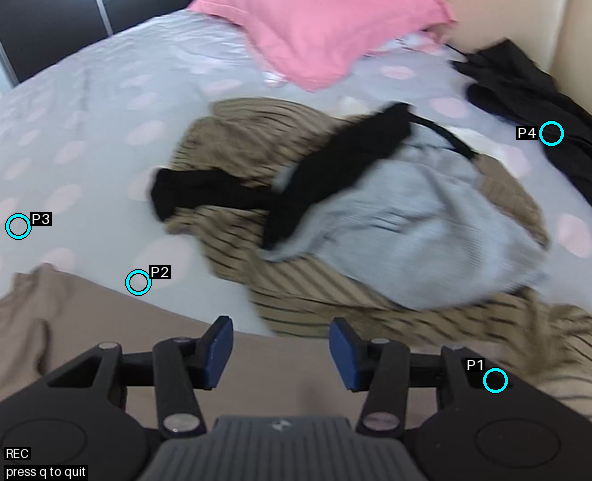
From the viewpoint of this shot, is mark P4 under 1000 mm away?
yep
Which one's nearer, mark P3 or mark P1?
mark P1
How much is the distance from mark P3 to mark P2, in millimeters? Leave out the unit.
312
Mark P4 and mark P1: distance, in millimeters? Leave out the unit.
527
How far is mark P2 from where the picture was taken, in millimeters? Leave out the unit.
351
